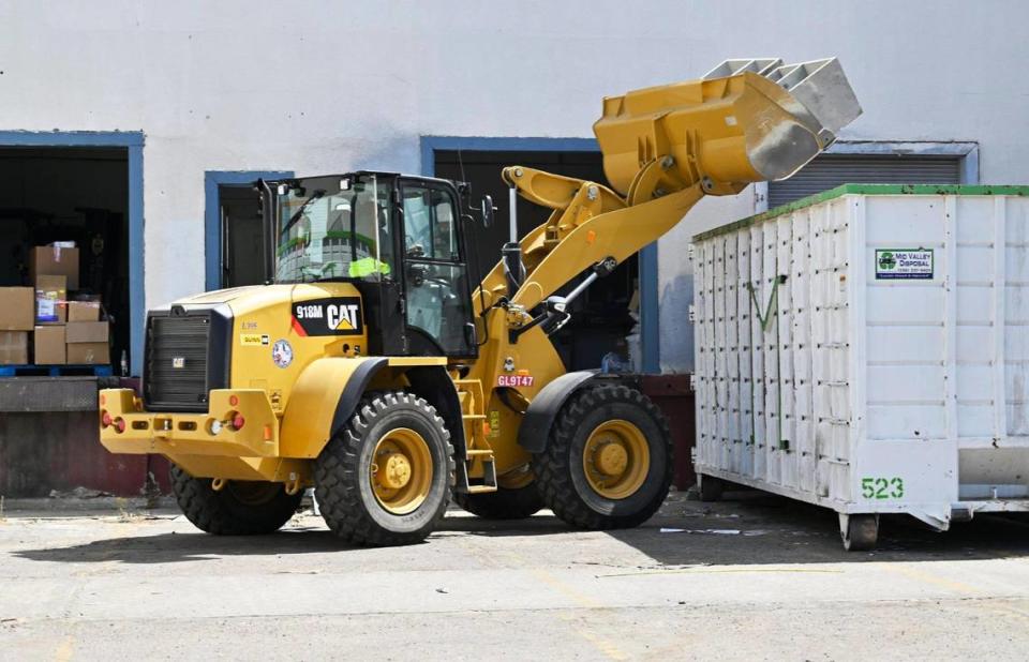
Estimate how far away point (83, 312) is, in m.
16.375
